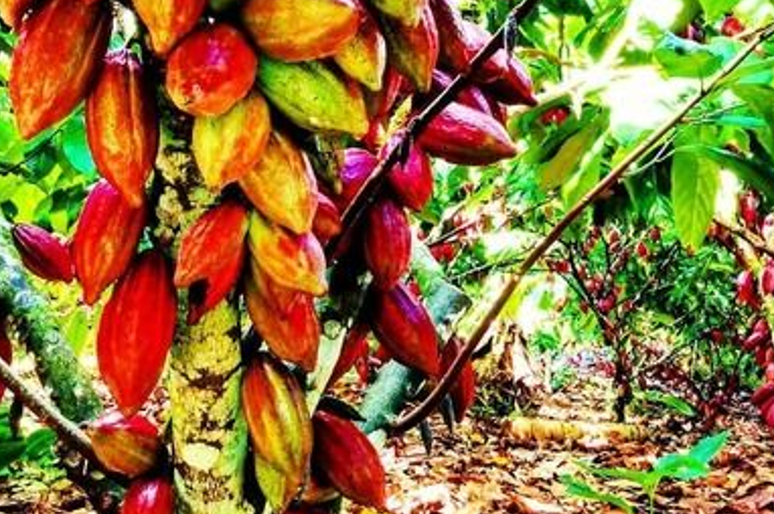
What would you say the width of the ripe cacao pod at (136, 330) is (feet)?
0.3
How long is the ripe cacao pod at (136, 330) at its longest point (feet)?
0.6
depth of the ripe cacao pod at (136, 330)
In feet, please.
5.3
